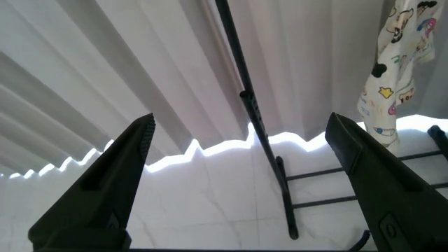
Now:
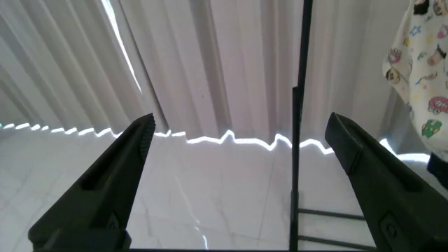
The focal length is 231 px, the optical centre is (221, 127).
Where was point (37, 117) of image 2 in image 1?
out of view
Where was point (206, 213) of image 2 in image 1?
[200, 210]
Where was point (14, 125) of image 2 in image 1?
out of view
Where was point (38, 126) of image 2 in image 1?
out of view
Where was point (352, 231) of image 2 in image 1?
[341, 184]
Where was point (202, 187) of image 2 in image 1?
[188, 184]
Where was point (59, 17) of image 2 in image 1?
out of view
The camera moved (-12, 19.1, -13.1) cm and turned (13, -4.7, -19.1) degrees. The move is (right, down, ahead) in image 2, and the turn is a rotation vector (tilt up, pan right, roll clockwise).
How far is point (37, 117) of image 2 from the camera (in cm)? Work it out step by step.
Match in image 1: out of view, so can't triangulate
Depth by eye ≈ 197.1 cm
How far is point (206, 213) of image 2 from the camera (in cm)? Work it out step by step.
Match in image 1: (200, 210)
Lens distortion: small
Without the rotation = (200, 210) rotated by (-13, 4.7, 19.1) degrees = (180, 263)
Parallax in y = 263 - 213 = 50 px
Pixels from centre = 263 - 127 = 136 px
Depth = (focal length · move down - pixels from centre · move ahead) / parallax = (231 · 19.1 - 136 · (-13.1)) / 50 = (4412.1 - (-1781.6)) / 50 = 6193.7 / 50 = 123.9 cm
